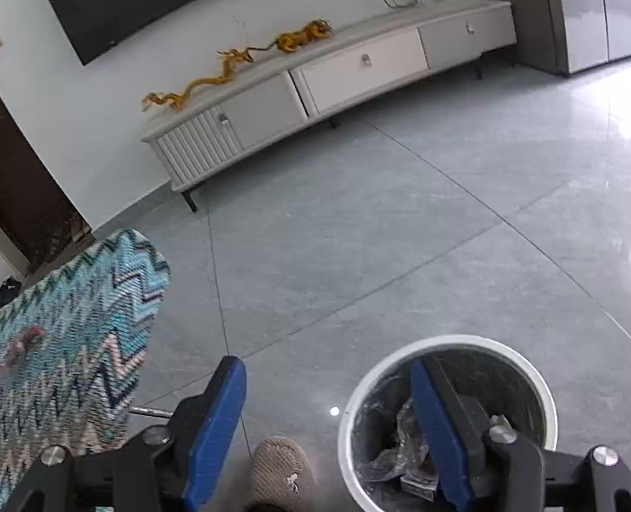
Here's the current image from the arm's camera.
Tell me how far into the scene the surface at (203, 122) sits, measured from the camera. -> 1.34 m.
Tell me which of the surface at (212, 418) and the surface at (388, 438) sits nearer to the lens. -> The surface at (212, 418).
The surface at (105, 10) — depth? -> 1.10 m.
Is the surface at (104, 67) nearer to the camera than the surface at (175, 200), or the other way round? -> The surface at (104, 67).
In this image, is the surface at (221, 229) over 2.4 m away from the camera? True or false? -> False.
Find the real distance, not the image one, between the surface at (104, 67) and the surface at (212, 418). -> 1.73 m.
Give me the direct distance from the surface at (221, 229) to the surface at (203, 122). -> 0.43 m.
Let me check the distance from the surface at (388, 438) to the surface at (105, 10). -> 1.73 m.
